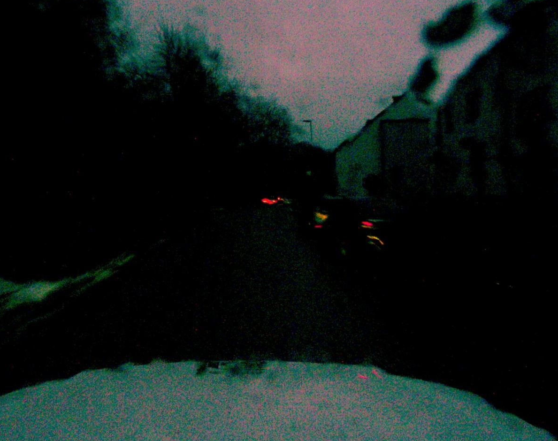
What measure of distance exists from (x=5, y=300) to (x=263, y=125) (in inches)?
864

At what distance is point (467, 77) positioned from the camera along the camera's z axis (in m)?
23.8

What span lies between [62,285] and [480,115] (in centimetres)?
2142

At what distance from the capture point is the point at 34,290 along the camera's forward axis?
6.29 metres

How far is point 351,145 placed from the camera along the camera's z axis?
136 ft

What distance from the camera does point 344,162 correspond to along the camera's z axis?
41.6 metres

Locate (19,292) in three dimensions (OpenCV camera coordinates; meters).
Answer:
(-3.56, 0.99, 5.96)

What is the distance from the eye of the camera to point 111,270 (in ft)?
28.5

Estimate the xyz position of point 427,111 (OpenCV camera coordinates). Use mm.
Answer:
(12782, -9391, 40780)

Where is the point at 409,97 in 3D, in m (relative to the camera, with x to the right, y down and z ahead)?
(11.40, -10.73, 41.00)

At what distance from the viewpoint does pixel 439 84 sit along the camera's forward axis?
27.2m

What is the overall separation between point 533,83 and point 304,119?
21.1m

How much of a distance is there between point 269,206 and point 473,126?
45.1 metres

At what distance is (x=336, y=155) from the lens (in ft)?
137

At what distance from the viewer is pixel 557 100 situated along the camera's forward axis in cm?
1732

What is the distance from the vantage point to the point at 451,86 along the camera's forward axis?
25.8 metres
